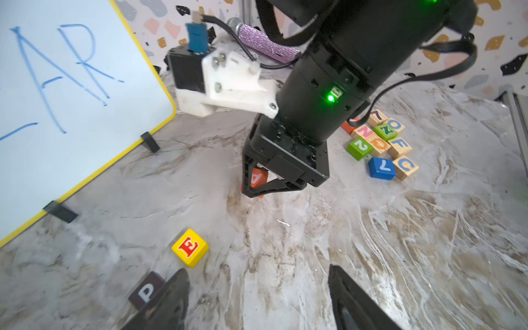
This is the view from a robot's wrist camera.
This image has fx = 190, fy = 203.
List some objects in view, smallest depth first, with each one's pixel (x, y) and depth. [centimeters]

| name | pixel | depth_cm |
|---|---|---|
| wooden letter block | [153, 283] | 19.6 |
| wooden letter block | [190, 247] | 21.2 |
| blue letter block | [380, 168] | 28.7 |
| wooden letter block | [404, 167] | 28.9 |
| green letter block | [359, 148] | 30.8 |
| wooden letter block | [399, 147] | 31.2 |
| wooden letter block | [380, 146] | 31.2 |
| green letter block | [385, 131] | 32.6 |
| wooden letter block | [399, 127] | 33.8 |
| pink glitter cylinder | [256, 39] | 48.3 |

